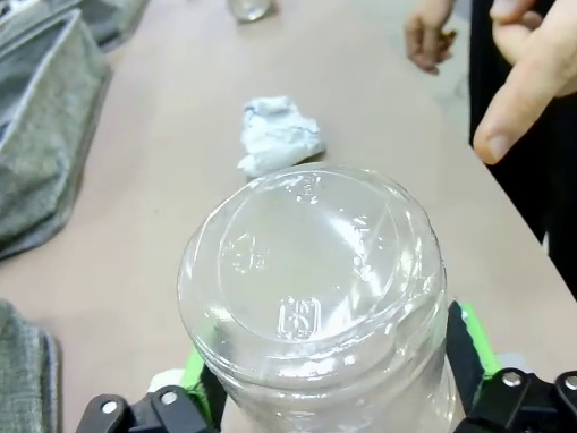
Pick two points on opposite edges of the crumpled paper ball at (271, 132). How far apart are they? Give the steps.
Real size ≈ 4.5 cm
Edges: (242, 142), (310, 119)
Apparent size = √((310 - 242)² + (142 - 119)²) = 72 px
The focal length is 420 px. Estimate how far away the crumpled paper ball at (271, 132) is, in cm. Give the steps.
Distance = focal length · real size / apparent size = 420 · 4.5 / 72 = 26.2 cm
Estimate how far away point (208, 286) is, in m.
0.105
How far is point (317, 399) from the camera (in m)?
0.092
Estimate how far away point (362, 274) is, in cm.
10.1
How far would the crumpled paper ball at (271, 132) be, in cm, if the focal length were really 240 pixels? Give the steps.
Distance = focal length · real size / apparent size = 240 · 4.5 / 72 = 15.0 cm
